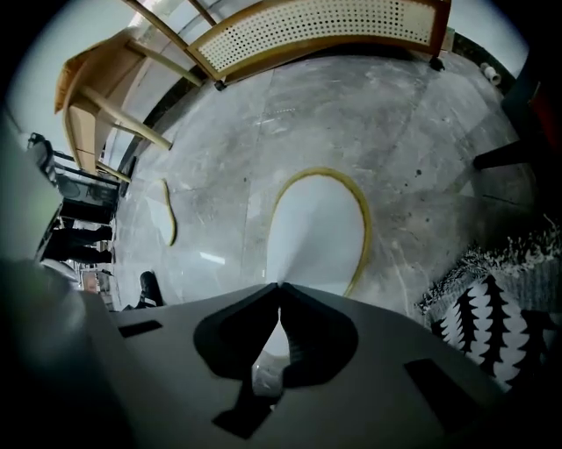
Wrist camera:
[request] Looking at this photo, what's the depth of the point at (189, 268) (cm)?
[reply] ~26.1 centimetres
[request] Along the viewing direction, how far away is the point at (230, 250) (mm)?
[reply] ~221 millimetres
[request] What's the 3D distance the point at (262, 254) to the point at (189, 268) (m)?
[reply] ~0.201 metres
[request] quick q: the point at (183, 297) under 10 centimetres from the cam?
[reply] nope
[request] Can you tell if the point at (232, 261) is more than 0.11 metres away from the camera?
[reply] yep
